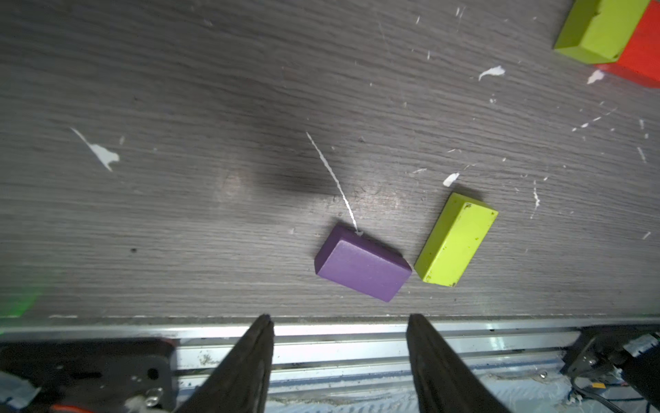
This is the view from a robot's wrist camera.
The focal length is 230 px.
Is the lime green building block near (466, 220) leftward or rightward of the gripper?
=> Right, that's it.
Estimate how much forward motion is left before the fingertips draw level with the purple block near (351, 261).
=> Roughly 48 mm ahead of the tips.
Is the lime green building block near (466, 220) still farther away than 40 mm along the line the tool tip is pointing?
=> Yep.
